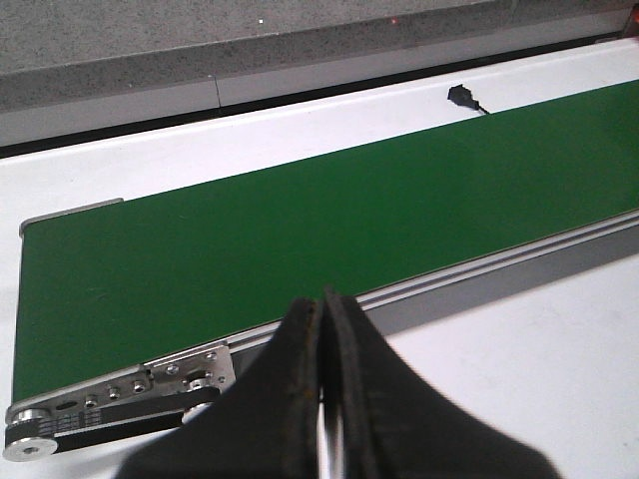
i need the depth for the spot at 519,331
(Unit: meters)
0.393 meters
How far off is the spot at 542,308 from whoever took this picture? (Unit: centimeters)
40.7 centimeters
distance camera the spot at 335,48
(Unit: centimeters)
56.9 centimeters
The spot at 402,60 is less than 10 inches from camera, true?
no
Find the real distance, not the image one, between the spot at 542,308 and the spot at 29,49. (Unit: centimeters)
55.2 centimeters
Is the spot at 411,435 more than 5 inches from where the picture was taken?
no
